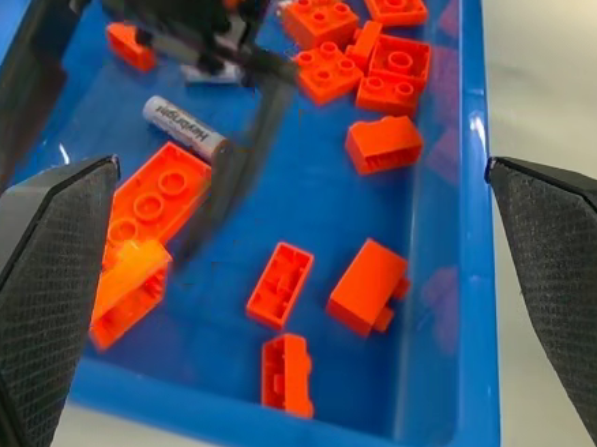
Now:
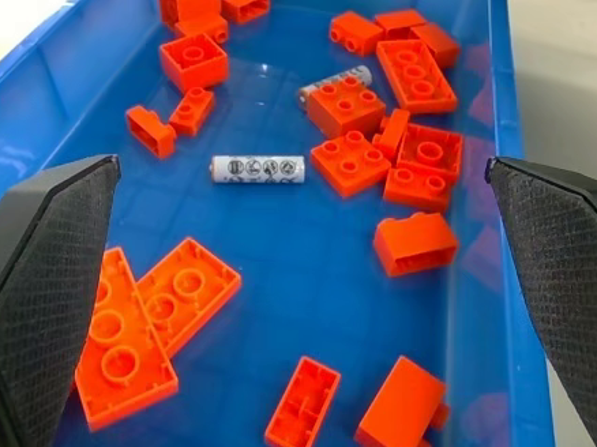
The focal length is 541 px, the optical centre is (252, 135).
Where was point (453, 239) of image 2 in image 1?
[419, 139]
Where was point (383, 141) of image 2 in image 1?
[356, 51]
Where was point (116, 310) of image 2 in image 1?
hidden
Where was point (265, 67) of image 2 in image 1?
out of view
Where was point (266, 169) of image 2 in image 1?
hidden
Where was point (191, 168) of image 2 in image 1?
[171, 79]
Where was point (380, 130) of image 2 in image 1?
[353, 41]
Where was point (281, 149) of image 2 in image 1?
hidden
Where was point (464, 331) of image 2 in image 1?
[425, 216]
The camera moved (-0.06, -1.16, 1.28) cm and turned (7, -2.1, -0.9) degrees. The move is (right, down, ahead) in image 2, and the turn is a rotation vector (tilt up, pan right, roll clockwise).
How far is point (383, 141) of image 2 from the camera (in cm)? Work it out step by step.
In image 1: (356, 51)
Lens distortion: small
With the camera's turn undone = (356, 51) rotated by (-7, 2.1, 0.9) degrees = (376, 119)
Disparity in y = 119 − 141 = -22 px
Pixels from centre = 119 − 135 = -16 px
Depth = (focal length × move down − pixels from centre × move ahead) ÷ disparity = (541 × (-1.16) − (-16) × 1.28) ÷ (-22) = (-627.56 − (-20.48)) ÷ (-22) = -607.08 ÷ (-22) = 27.6 cm
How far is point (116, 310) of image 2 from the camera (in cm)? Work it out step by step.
In image 1: hidden, so can't triangulate
Estimated depth ≈ 19.7 cm
